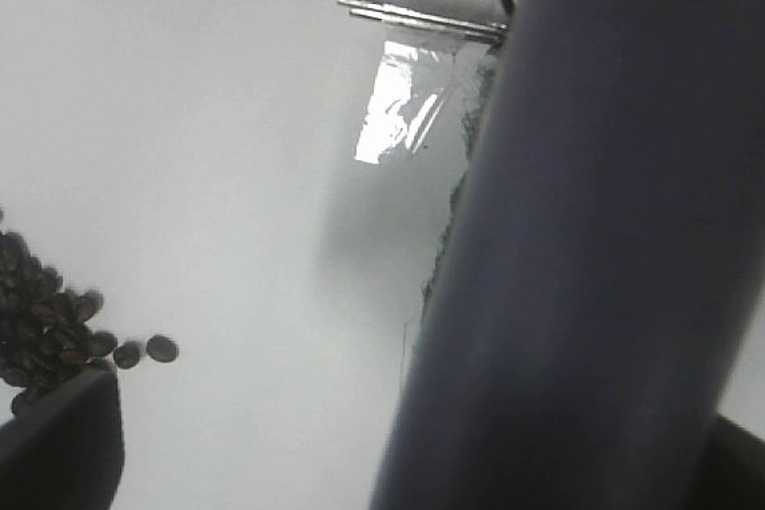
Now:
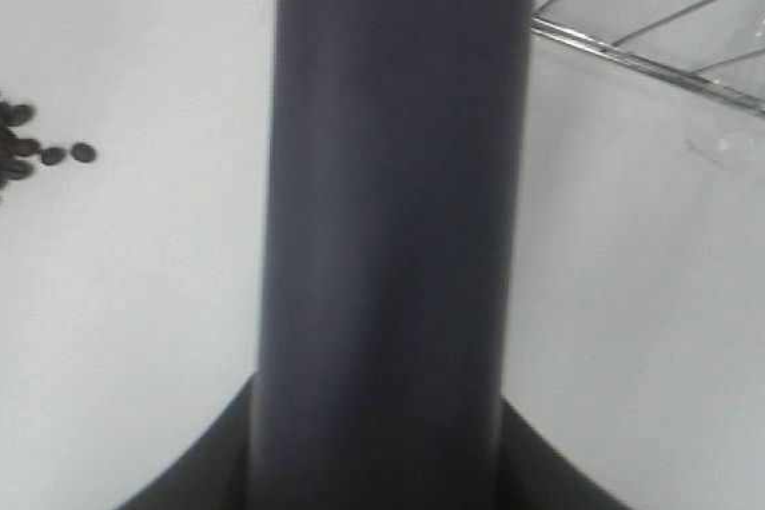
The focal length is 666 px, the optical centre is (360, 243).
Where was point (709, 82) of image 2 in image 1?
out of view
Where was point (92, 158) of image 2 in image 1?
[172, 356]
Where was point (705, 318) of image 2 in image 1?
out of view
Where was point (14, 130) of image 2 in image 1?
[83, 325]
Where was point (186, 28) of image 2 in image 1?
[260, 175]
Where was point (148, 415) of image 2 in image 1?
out of view
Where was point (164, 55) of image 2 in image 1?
[238, 215]
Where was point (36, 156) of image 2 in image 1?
[111, 357]
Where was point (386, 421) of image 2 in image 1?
moved
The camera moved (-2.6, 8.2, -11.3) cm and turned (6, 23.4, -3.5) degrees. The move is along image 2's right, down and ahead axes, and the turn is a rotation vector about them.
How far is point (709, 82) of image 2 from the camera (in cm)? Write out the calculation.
Match in image 1: out of view, so can't triangulate
Depth by eye ≈ 29.4 cm
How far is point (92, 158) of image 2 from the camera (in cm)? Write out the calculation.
Match in image 1: (172, 356)
Lens distortion: small
With the camera's turn undone = (172, 356) rotated by (-6, -23.4, 3.5) degrees = (-206, 443)
Disparity in x = -206 - 92 = -298 px
Pixels from centre = -206 - 360 = -566 px
Depth = (focal length × move right - pixels from centre × move ahead) / disparity = (666 × (-2.6) - (-566) × (-11.3)) / (-298) = (-1731.6 - 6395.8) / (-298) = -8127.4 / (-298) = 27.3 cm
